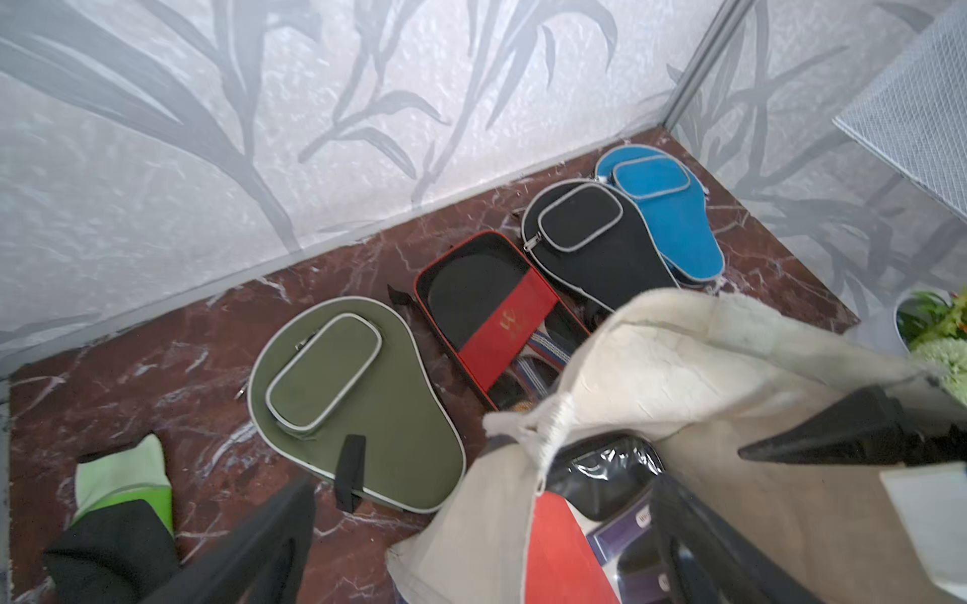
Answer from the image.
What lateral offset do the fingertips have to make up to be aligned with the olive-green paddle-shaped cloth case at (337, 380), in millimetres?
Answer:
From here, 174 millimetres left.
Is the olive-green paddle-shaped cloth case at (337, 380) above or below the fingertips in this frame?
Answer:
In the frame, the olive-green paddle-shaped cloth case at (337, 380) is above the fingertips.
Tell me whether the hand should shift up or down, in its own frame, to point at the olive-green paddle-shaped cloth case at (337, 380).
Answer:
Go down.
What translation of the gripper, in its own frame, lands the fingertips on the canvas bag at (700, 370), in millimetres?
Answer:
It's 153 millimetres right, 60 millimetres down and 128 millimetres forward.
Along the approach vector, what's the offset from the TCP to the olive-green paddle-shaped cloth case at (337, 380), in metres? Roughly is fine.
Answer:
0.26 metres or so.
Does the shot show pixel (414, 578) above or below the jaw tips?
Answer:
Pixel (414, 578) appears below the jaw tips in the shot.
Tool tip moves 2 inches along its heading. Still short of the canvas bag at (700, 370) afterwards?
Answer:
Yep
